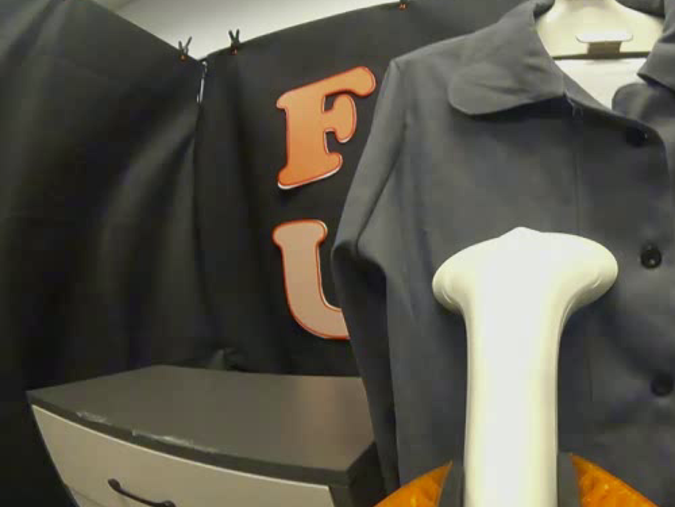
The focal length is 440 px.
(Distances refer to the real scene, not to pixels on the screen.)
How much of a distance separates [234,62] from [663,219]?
1.521 meters

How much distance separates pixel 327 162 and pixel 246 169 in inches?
11.80

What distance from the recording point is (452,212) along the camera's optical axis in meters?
0.319

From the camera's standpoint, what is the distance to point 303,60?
4.200 feet

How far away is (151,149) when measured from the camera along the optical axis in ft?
4.024

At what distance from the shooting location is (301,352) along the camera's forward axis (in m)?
1.201

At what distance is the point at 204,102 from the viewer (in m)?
1.414

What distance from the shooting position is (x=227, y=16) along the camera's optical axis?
1558 millimetres

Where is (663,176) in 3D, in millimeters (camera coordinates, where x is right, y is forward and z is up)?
(222, 244, 69)

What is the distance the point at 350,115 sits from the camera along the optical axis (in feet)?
3.798

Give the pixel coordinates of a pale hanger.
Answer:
[594, 26]

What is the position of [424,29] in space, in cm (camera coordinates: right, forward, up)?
(18.5, 111.0, 73.9)

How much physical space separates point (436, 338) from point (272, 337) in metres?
1.017

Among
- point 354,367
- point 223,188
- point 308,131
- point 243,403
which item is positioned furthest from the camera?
point 223,188

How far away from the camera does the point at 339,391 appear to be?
1.833 ft

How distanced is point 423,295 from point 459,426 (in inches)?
4.33

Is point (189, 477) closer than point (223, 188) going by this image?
Yes

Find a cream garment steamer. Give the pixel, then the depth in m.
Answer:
(512, 411), 0.120 m

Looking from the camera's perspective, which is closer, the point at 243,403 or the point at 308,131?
the point at 243,403

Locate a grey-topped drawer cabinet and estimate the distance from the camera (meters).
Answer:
(200,464), 0.370 meters
